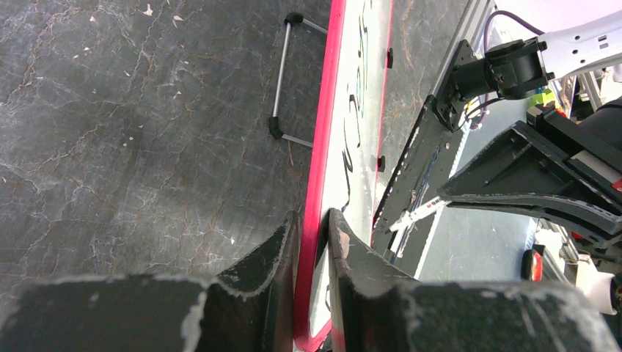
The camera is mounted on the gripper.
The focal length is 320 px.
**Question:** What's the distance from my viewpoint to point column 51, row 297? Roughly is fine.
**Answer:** approximately 3 centimeters

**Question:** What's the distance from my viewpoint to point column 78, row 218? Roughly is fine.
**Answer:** approximately 24 centimeters

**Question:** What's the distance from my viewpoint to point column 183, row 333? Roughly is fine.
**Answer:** approximately 3 centimeters

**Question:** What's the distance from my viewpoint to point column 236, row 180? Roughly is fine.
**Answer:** approximately 33 centimeters

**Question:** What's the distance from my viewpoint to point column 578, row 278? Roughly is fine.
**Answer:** approximately 90 centimeters

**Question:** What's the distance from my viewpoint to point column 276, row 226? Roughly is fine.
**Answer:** approximately 35 centimeters

